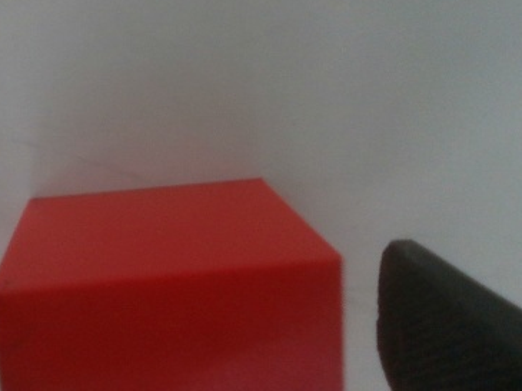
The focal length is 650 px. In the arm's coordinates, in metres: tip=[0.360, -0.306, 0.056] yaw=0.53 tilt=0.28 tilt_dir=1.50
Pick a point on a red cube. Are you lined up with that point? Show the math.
Red cube: at (166, 291)
Spot straight below the gripper: (188, 302)
Offset right in the picture ~ -0.007 m
Offset up in the picture ~ 0.010 m
Picture right, in the arm's axes = (cos(yaw), sin(yaw)) = (cos(0.53), sin(0.53)) = (0.863, 0.506)
Picture up, in the arm's axes = (-sin(yaw), cos(yaw)) = (-0.506, 0.863)
Move = offset right * picture right + offset up * picture up = -0.007 * (0.863, 0.506) + 0.010 * (-0.506, 0.863) = (-0.011, 0.005) m
Target = tip + move = (0.360, -0.306) + (-0.011, 0.005) = (0.349, -0.301) m
Length of the move = sqrt((-0.011)**2 + 0.005**2) = 0.012 m
Lined up (within 0.02 m)? 0.012 < 0.02, so yes
